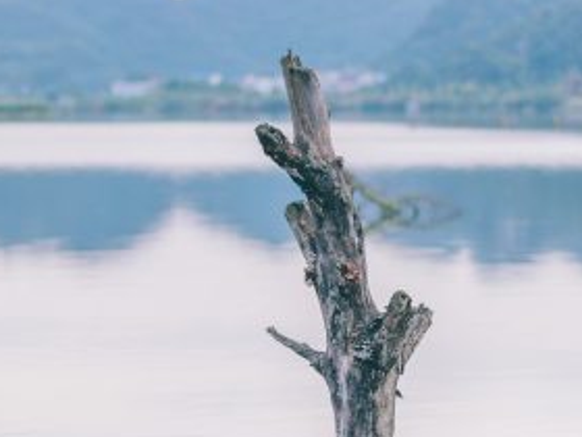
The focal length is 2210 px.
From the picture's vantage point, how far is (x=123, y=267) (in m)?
46.3

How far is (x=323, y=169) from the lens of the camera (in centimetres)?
1316

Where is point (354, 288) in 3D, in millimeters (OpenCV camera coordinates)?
(383, 422, 13440)

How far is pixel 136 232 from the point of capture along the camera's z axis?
57142mm

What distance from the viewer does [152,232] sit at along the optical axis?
57.0m

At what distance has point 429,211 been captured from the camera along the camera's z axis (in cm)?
6424

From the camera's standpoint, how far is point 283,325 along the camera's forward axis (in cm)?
3578

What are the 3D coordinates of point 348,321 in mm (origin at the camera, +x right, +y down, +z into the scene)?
(348, 628, 13528)

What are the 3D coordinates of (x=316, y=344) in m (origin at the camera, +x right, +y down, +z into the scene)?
(0.40, 1.94, 34.09)

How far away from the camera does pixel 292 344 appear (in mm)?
13502

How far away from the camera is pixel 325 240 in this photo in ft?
44.4

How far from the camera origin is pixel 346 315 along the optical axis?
13.5 meters
